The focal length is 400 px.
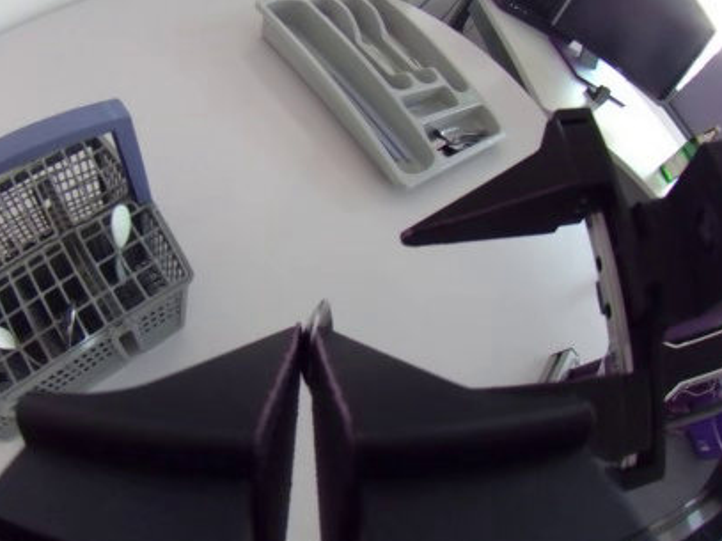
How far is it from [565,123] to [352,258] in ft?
0.993

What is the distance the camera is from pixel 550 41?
109.7 cm

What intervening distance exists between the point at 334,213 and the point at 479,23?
107.4 cm

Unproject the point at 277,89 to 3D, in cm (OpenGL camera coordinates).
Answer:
(-10.7, 24.1, -49.0)

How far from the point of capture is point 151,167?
1.230ft

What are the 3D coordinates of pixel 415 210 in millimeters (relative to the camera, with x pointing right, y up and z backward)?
(70, 74, -497)

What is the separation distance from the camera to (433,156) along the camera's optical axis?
1.662 ft

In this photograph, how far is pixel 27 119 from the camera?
325 millimetres

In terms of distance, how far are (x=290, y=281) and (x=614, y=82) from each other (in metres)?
1.556

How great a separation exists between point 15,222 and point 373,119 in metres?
0.458

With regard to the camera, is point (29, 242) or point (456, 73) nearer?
point (29, 242)

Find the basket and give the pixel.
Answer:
(2,281)

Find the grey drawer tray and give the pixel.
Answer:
(394, 66)

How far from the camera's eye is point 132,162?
19.7cm

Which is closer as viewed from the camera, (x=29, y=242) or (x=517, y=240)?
(x=29, y=242)

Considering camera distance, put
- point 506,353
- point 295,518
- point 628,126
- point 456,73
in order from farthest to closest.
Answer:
point 628,126, point 456,73, point 506,353, point 295,518

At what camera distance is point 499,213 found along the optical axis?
153 mm

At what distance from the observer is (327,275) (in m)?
0.411

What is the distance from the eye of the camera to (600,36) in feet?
2.992
